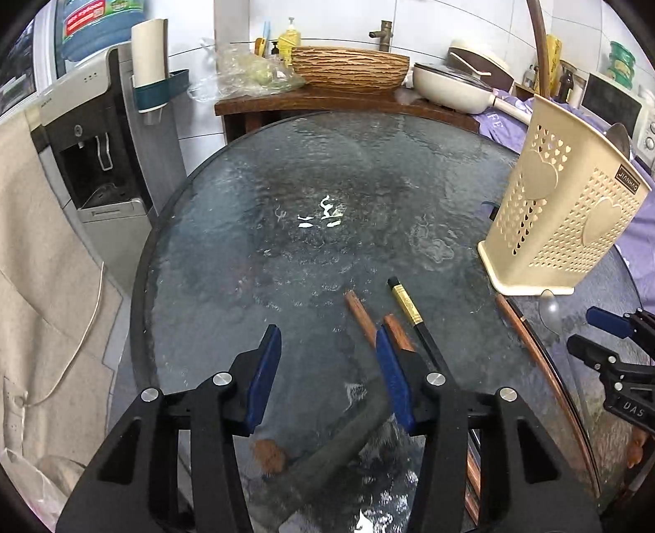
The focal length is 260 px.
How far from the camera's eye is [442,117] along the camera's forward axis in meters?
0.596

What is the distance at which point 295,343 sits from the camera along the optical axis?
0.153 metres

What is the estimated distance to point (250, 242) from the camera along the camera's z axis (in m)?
0.207

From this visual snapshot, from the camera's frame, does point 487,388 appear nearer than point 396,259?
Yes

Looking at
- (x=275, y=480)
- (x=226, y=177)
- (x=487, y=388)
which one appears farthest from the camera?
(x=226, y=177)

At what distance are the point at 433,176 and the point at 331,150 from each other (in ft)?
0.477

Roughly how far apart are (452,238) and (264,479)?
0.801 feet

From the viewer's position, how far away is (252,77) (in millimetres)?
566

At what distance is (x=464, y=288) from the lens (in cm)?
18.7

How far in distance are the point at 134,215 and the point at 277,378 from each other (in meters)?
0.677

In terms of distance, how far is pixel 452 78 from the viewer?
0.524m

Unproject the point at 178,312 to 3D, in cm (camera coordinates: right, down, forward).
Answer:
(-10.6, 3.3, 15.9)

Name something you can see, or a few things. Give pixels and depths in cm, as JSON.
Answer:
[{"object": "wooden chopsticks", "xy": [361, 316], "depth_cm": 16.5}]

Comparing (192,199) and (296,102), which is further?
(296,102)

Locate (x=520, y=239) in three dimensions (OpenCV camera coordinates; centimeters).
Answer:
(14.8, -2.0, 15.4)

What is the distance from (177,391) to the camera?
4.88 inches

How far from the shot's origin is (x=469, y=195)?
0.936ft

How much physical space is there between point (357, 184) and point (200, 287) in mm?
196
